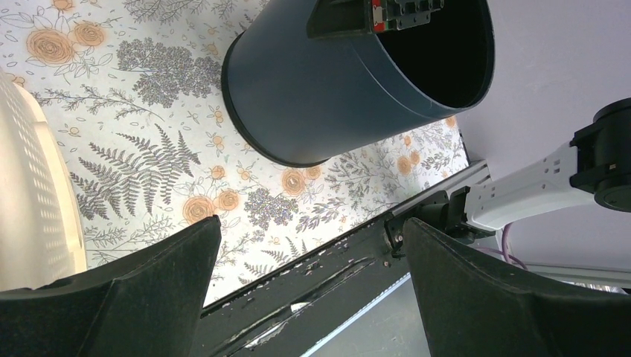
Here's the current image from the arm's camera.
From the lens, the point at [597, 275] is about sixty-nine centimetres away.
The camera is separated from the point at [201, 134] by forty-two centimetres.
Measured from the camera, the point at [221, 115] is forty-four centimetres away.
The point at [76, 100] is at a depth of thirty-five centimetres.
